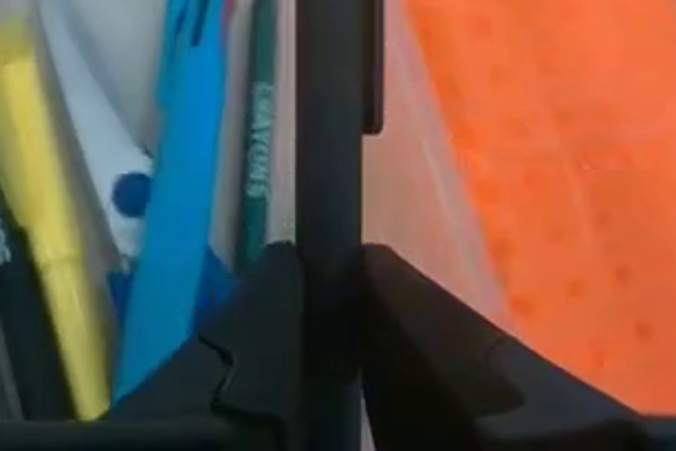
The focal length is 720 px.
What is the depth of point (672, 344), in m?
0.21
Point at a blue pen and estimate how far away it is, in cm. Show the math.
Location: (166, 289)
Edges: (155, 176), (214, 183)
Apparent span = sqrt((214 - 155)^2 + (183 - 176)^2) = 59 px
True span ≈ 1.3 cm
Distance = focal length * true span / apparent span = 720 * 1.3 / 59 = 15.9 cm
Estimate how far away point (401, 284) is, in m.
0.09
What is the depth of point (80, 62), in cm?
17.9
